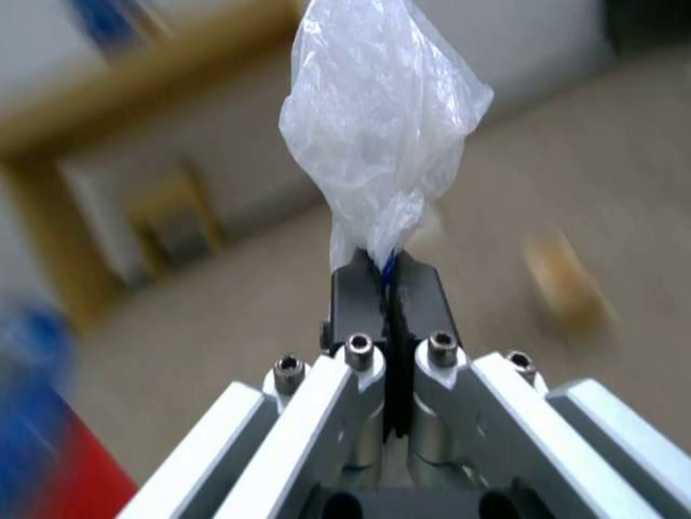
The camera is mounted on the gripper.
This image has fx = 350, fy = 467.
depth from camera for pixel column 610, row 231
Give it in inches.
34.3 inches.
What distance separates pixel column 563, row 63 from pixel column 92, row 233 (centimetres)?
266.9 centimetres.
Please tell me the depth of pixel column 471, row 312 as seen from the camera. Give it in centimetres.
82.5 centimetres.
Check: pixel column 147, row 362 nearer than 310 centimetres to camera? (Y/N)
Y.
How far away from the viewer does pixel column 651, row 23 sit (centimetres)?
179.4 centimetres.
